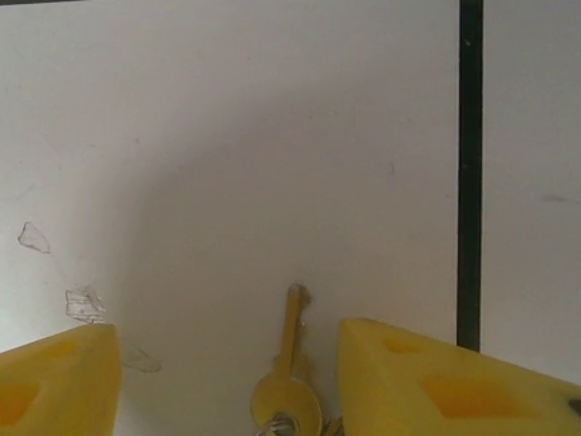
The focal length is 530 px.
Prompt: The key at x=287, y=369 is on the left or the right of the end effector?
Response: Right.

